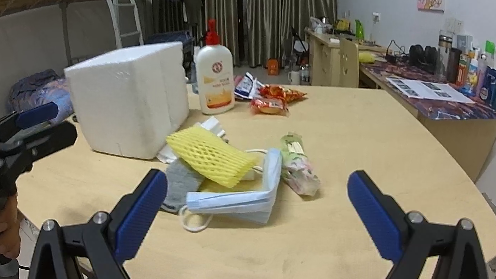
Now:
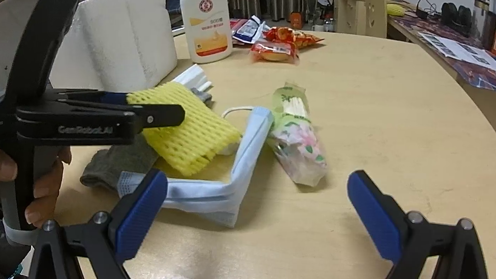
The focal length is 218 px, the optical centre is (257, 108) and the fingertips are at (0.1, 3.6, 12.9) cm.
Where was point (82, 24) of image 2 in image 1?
[131, 78]
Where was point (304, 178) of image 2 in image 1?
[307, 191]
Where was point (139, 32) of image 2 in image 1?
[168, 87]
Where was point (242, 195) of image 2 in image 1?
[274, 199]
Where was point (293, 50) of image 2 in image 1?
[283, 104]
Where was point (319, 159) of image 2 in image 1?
[315, 178]
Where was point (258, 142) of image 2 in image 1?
[279, 168]
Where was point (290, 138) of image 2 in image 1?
[297, 166]
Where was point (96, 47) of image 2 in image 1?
[141, 98]
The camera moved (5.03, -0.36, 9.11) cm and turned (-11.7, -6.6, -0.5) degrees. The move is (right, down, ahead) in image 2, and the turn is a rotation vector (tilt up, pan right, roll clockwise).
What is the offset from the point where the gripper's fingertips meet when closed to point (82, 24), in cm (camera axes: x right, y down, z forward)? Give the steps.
In image 1: (131, 78)
Lens distortion: too large to triangulate
Depth by eye ≈ 16.1 cm
Right of the camera ≈ -18.4 cm
Down from the camera ≈ -8.8 cm
Offset = (right, down, depth) - fingertips = (-18.4, -8.8, 16.1) - (0.1, 3.6, 12.9) = (-18.5, -12.4, 3.2) cm
Is that point where the fingertips would close? no
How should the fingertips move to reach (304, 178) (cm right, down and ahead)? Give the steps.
In image 1: (307, 191)
Lens distortion: too large to triangulate
Depth by eye ≈ 14.9 cm
Right of the camera ≈ 3.5 cm
Down from the camera ≈ 5.1 cm
Offset = (right, down, depth) - fingertips = (3.5, 5.1, 14.9) - (0.1, 3.6, 12.9) = (3.4, 1.5, 2.0) cm
Is that point where the fingertips would close? no
